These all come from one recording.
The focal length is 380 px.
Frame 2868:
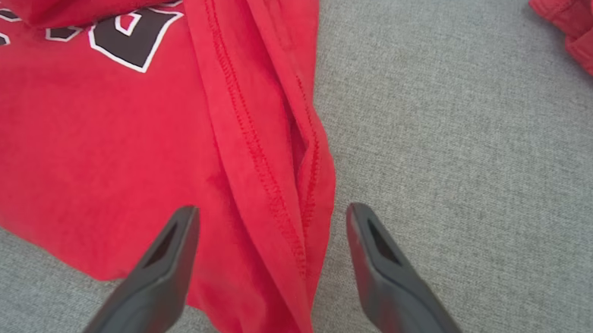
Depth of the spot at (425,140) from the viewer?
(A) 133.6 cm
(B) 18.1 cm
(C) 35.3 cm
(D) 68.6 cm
(B)
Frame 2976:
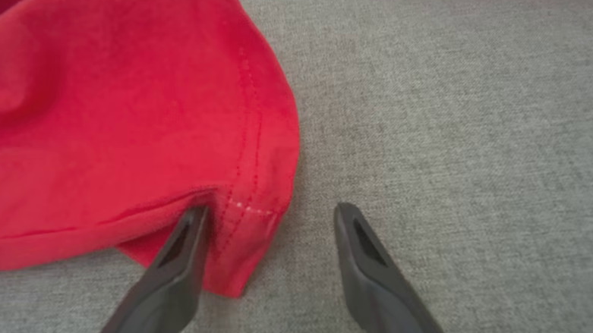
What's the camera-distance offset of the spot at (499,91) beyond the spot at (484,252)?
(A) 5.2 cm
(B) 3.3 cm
(B)
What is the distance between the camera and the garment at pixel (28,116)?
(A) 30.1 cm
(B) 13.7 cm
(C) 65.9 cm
(B)
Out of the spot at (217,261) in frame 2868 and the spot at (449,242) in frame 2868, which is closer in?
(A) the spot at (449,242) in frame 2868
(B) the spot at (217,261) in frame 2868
(B)
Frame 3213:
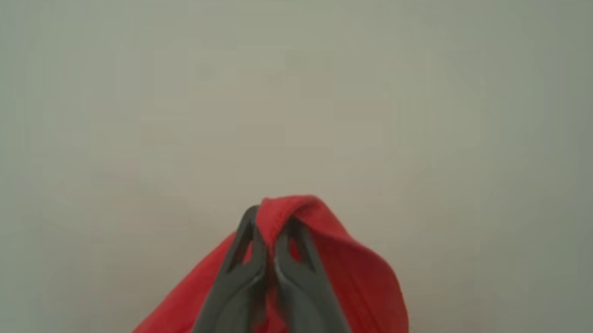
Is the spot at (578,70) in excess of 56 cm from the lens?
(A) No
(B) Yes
(A)
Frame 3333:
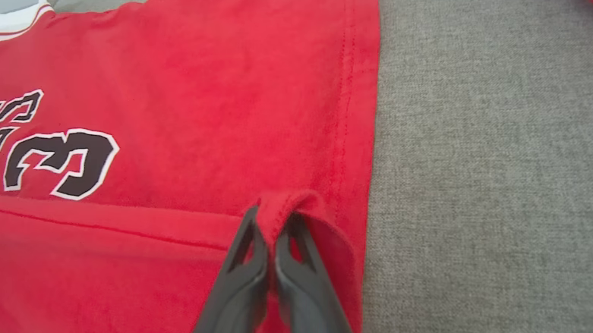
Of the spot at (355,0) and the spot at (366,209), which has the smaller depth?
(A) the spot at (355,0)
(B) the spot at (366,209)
(B)
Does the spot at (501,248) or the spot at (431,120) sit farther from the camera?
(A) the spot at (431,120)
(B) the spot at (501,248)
(A)
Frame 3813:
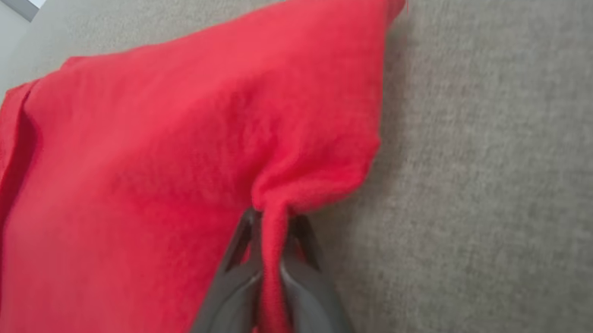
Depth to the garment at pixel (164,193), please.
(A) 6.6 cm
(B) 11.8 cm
(B)
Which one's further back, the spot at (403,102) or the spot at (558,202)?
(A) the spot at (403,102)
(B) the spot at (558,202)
(A)
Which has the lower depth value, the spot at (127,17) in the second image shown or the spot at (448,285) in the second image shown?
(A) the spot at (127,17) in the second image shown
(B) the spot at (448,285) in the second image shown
(B)
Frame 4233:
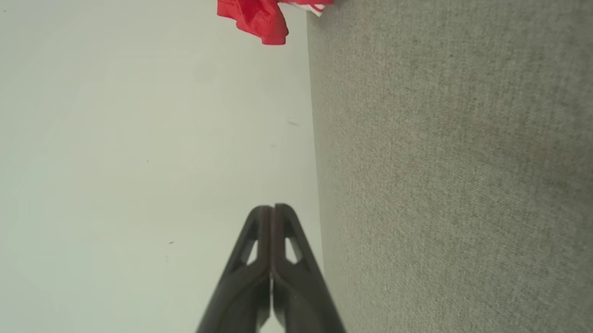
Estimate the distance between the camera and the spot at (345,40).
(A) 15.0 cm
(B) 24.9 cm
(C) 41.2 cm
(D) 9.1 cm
(B)
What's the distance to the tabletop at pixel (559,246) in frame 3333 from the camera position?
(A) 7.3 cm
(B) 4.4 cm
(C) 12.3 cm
(C)
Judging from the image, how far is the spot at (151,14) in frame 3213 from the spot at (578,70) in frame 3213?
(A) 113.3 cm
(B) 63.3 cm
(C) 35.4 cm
(C)
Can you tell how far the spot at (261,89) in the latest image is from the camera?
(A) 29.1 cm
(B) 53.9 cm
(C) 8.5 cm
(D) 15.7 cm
(B)
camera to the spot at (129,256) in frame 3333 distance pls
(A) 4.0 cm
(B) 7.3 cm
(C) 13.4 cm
(C)
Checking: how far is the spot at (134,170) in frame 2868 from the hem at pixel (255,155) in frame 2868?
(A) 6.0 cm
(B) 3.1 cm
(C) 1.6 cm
(A)
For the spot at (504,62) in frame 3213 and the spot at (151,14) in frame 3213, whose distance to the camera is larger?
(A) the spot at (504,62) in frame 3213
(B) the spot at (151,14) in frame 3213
(B)
